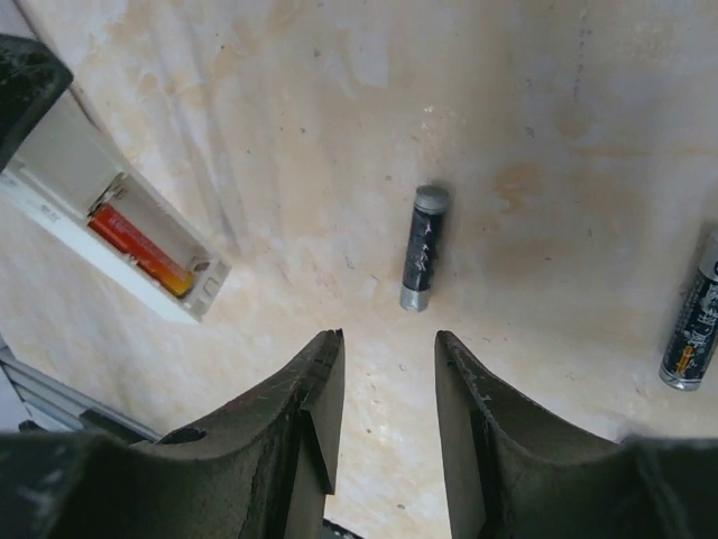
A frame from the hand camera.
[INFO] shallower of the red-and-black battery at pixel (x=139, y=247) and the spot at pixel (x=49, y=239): the red-and-black battery at pixel (x=139, y=247)
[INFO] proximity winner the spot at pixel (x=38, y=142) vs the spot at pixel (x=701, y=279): the spot at pixel (x=701, y=279)
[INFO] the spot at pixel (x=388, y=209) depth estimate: 16 centimeters
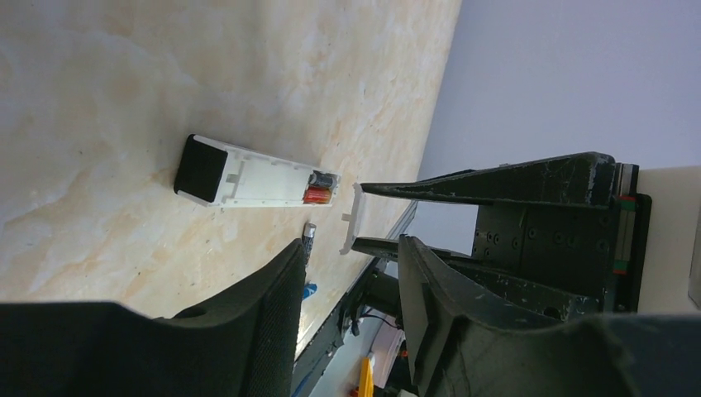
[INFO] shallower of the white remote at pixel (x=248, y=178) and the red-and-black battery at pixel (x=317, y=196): the white remote
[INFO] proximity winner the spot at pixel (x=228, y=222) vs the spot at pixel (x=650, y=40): the spot at pixel (x=228, y=222)
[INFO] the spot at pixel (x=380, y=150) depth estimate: 45 centimeters
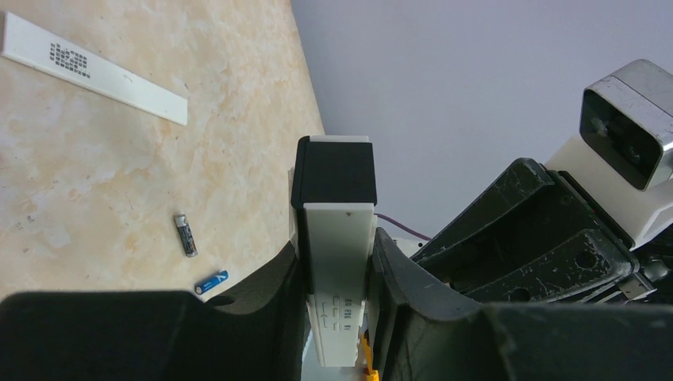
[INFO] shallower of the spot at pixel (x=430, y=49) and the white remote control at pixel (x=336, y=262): the white remote control at pixel (x=336, y=262)
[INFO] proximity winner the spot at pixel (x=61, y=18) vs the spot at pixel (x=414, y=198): the spot at pixel (x=61, y=18)
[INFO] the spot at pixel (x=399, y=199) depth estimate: 87 centimeters
